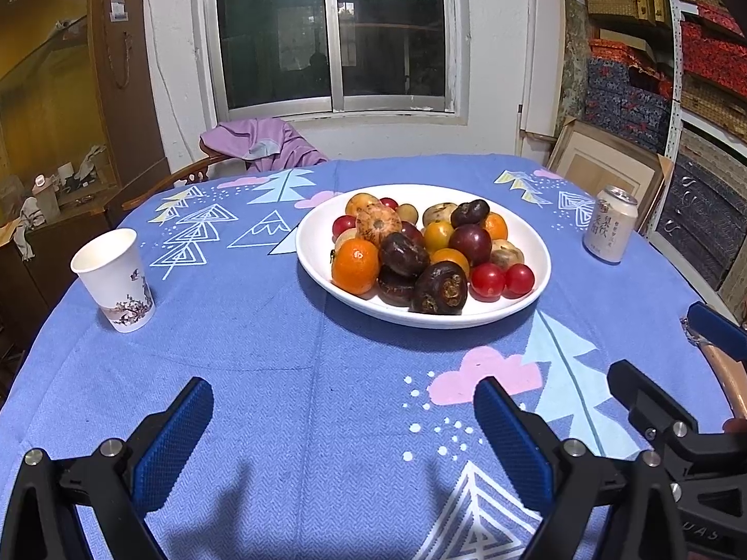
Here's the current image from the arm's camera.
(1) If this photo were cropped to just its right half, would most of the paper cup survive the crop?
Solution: No.
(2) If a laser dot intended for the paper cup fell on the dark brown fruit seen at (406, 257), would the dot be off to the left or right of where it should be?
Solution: Right.
